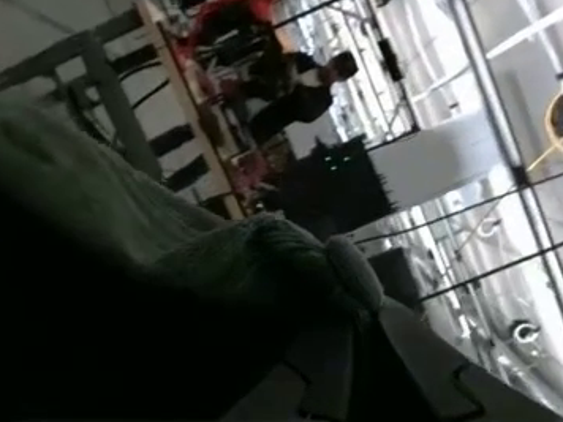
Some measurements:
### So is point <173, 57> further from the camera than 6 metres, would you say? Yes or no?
No.

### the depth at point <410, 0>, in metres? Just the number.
3.34

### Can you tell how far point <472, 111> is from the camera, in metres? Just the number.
3.13

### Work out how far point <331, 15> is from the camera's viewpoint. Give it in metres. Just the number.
3.30

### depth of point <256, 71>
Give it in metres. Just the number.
2.90

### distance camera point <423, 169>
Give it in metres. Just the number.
3.17

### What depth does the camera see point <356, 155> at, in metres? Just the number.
3.03

